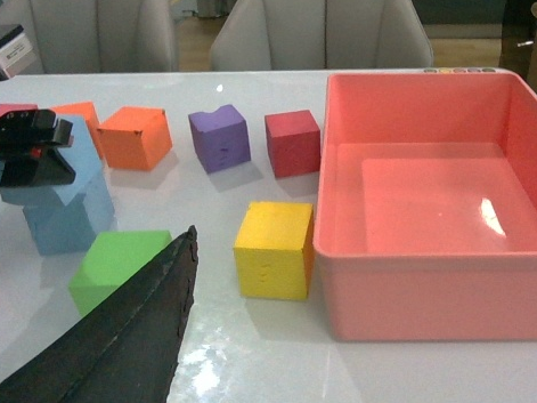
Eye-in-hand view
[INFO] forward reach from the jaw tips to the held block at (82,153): 0.284 metres
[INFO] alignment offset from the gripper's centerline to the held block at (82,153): left by 0.243 metres and down by 0.158 metres
